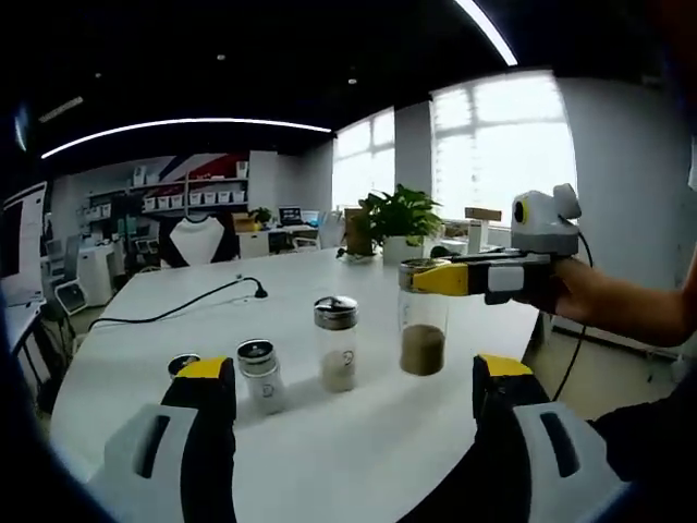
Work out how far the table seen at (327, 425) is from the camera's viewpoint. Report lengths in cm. ~21.0 centimeters
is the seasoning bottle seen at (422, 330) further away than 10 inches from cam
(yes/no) No
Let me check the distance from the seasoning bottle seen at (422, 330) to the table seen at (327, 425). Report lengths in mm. ~156 millimeters
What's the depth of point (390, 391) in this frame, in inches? ~10.6 inches
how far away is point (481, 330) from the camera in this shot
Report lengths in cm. ~41.5 centimeters
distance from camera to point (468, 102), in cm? ~196.8 centimeters
